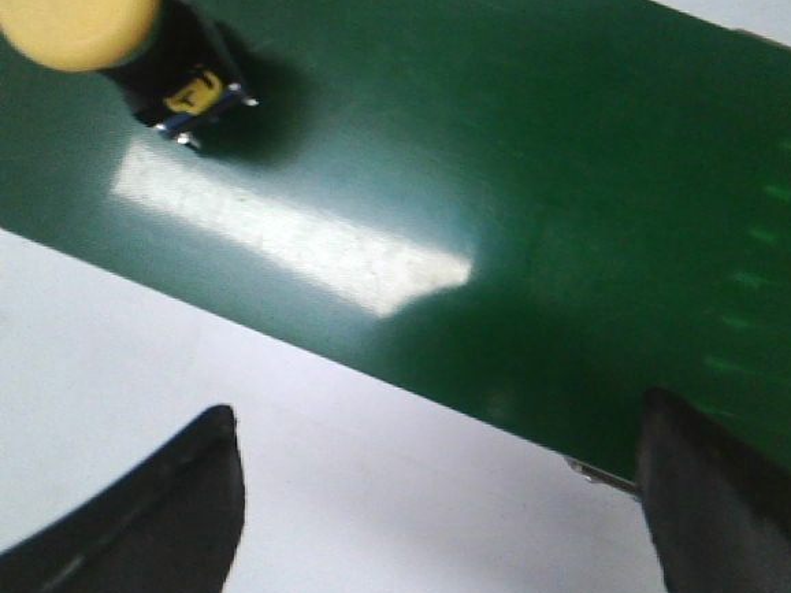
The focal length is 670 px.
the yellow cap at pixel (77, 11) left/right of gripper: left
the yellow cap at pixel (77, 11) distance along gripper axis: 5.0 centimetres
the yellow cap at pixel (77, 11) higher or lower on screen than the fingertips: higher
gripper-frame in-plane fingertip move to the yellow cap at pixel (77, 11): 7.6 centimetres to the left / 7.1 centimetres up
